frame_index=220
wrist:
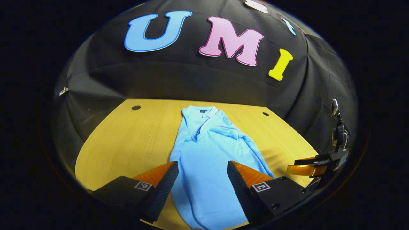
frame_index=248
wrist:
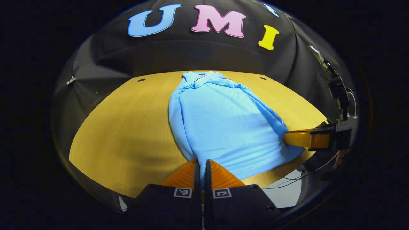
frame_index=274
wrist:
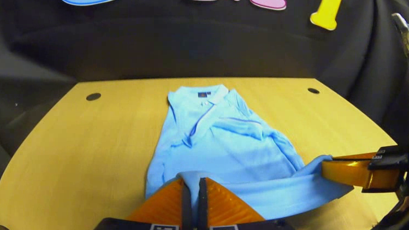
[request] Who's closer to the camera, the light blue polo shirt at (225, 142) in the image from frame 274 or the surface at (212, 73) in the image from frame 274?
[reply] The light blue polo shirt at (225, 142) in the image from frame 274.
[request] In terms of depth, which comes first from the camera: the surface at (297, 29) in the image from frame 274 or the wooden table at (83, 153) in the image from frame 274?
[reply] The wooden table at (83, 153) in the image from frame 274.
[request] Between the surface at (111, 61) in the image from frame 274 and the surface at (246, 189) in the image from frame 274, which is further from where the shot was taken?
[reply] The surface at (111, 61) in the image from frame 274.
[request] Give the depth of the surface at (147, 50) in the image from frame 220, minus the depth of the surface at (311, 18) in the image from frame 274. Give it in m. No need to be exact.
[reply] -0.14 m.
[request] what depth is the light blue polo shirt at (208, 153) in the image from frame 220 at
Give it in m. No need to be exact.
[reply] ~0.28 m.
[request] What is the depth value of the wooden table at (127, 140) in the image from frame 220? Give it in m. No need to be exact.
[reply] ~0.27 m.
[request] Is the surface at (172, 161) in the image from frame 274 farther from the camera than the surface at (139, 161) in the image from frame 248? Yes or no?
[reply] Yes.
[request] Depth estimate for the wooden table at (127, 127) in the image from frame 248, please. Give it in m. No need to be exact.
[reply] ~0.19 m.
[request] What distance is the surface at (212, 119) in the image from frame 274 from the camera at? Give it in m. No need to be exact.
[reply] ~0.39 m.
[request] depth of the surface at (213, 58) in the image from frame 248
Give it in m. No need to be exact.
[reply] ~0.57 m.
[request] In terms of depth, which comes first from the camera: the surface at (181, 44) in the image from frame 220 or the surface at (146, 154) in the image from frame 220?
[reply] The surface at (146, 154) in the image from frame 220.
